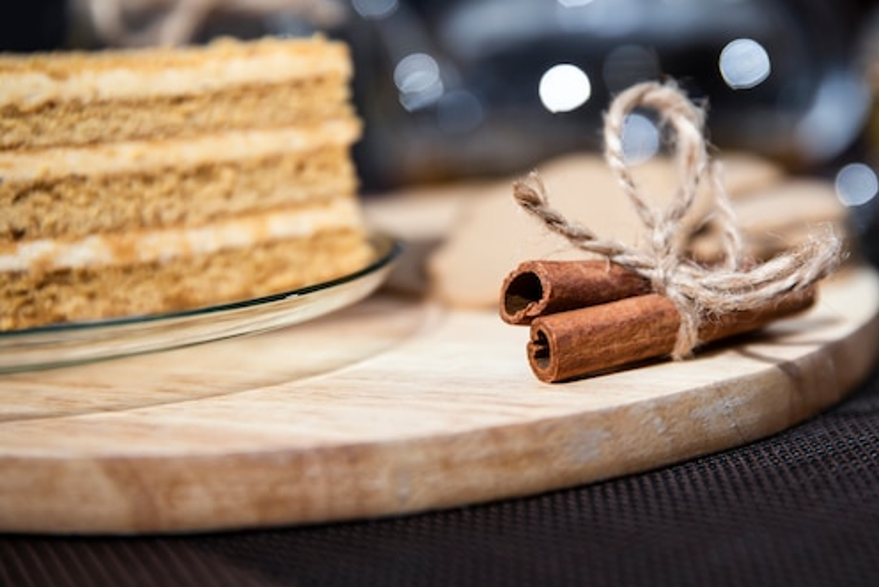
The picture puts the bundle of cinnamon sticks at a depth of 373 mm.
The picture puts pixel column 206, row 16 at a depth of 489 mm.
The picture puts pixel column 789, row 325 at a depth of 410 mm.
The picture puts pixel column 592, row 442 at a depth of 348 mm.
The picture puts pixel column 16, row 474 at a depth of 333 mm.
